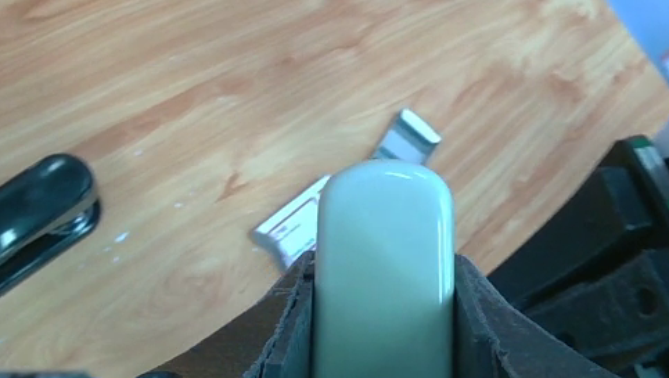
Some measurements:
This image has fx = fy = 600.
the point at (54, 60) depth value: 0.379 m
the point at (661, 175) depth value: 0.171 m
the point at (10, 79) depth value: 0.364 m
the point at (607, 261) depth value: 0.177 m
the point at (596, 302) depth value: 0.173 m
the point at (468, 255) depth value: 0.455 m
